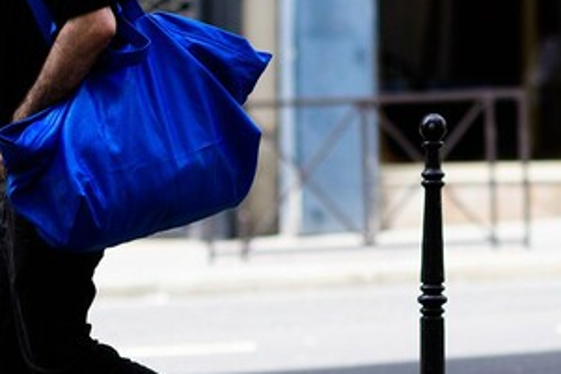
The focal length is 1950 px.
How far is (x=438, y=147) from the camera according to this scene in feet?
18.5

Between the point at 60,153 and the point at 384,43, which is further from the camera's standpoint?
the point at 384,43

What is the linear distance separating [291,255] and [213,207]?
964cm

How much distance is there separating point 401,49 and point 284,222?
182cm

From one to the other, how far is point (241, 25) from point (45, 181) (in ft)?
37.1

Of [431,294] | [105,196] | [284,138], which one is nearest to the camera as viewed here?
[105,196]

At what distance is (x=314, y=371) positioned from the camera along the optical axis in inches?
367

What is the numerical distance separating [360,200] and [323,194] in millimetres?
352

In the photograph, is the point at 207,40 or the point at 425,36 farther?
the point at 425,36

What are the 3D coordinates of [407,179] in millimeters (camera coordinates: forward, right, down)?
(16114, 1050, -62)

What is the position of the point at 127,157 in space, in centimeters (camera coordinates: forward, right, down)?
(473, -37, -7)

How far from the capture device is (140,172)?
473cm

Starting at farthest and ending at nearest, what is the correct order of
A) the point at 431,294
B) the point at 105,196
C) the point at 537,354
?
the point at 537,354
the point at 431,294
the point at 105,196

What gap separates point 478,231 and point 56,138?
10.8 m

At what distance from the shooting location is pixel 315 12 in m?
16.0

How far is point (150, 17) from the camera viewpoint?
195 inches

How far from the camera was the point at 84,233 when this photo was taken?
186 inches

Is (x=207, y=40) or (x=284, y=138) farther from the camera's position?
(x=284, y=138)

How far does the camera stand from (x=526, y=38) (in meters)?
16.9

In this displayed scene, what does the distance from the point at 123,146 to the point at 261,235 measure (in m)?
11.3

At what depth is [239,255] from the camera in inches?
573

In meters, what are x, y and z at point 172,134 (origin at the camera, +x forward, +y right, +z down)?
(4.80, -0.27, -0.13)

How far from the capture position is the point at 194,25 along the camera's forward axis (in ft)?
16.5
